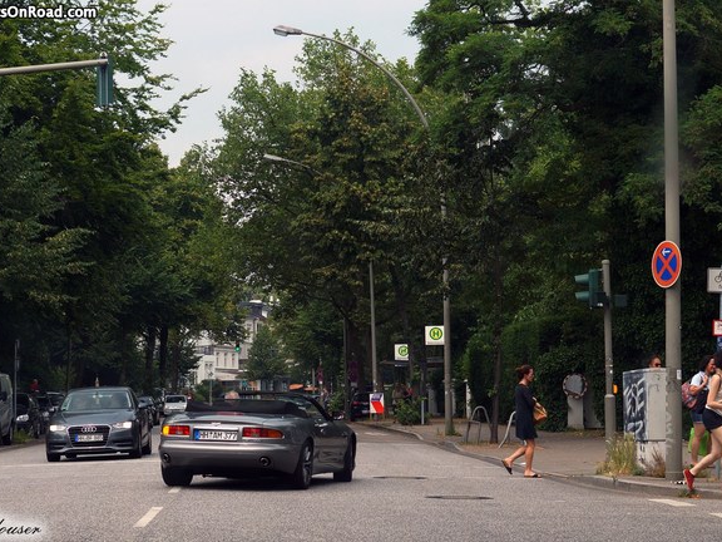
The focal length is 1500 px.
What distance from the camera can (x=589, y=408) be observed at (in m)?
41.4

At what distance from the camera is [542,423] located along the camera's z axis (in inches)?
1646

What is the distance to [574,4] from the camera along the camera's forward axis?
34.4 m

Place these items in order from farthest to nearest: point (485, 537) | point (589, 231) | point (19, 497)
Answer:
point (589, 231), point (19, 497), point (485, 537)

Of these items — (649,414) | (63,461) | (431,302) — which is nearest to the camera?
(649,414)

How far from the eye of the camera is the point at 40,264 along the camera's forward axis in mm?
40219

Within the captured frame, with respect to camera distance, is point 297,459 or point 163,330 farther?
point 163,330

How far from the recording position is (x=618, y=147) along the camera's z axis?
3366 centimetres

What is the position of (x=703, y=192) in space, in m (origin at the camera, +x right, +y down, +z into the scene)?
(7.06, -1.61, 30.86)

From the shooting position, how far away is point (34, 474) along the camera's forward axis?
73.2 feet

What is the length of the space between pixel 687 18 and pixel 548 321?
1282cm

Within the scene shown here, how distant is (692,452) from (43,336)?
39494 mm

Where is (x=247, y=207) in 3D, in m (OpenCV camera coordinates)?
(-5.15, -2.88, 68.06)

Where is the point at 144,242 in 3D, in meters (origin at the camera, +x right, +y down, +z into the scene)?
(-7.24, -0.94, 50.19)

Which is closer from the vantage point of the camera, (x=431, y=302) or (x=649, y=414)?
(x=649, y=414)

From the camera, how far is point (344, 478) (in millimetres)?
20625

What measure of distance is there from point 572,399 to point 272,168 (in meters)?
29.1

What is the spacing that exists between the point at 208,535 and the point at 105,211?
1405 inches

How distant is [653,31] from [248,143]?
3868 centimetres

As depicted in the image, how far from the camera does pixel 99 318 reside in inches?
2105

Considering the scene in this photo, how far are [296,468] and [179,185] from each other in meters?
60.7

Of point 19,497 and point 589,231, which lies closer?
point 19,497

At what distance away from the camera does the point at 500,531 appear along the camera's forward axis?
1293 centimetres
